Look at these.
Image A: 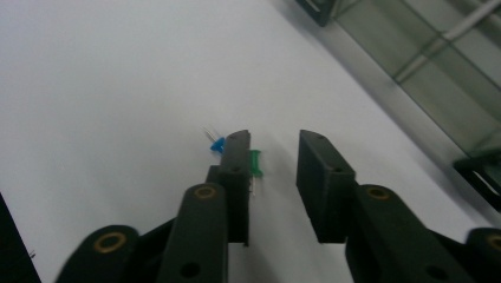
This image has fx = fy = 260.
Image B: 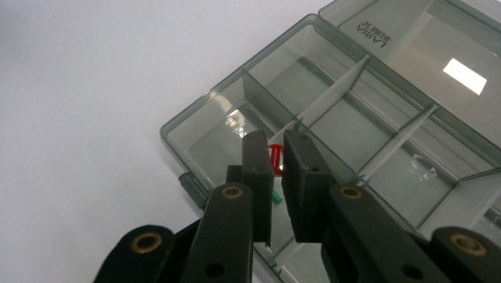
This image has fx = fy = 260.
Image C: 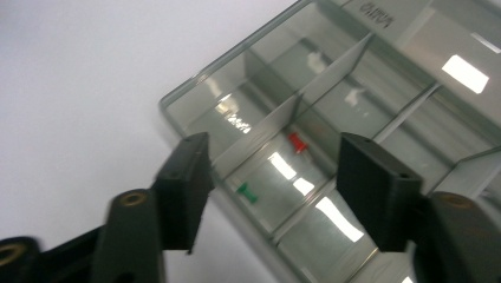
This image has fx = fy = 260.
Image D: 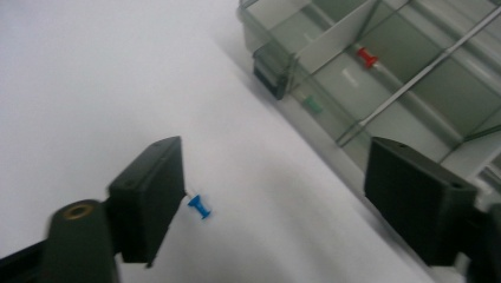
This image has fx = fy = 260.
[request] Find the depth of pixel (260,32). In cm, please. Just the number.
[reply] 14.1
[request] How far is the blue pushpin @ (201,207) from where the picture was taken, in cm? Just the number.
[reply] 14.9
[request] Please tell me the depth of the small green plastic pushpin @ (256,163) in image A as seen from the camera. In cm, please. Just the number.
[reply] 12.8
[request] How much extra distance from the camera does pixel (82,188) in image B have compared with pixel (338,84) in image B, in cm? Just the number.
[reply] 2.5
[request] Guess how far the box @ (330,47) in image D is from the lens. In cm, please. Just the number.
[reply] 15.5
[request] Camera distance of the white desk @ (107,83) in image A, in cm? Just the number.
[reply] 14.5
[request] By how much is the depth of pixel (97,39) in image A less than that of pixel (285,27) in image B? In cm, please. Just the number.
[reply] 6.7
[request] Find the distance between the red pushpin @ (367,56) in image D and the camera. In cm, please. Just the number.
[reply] 17.1
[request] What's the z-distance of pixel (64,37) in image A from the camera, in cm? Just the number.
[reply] 15.3
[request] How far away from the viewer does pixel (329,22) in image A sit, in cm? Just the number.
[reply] 13.9
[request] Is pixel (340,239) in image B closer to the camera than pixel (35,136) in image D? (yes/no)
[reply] yes
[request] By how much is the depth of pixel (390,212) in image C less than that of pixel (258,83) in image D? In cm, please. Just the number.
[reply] 10.6
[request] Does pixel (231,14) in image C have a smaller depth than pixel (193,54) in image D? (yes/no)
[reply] no
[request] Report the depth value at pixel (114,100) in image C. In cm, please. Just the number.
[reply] 19.1
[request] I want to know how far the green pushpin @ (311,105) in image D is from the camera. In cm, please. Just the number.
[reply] 15.2
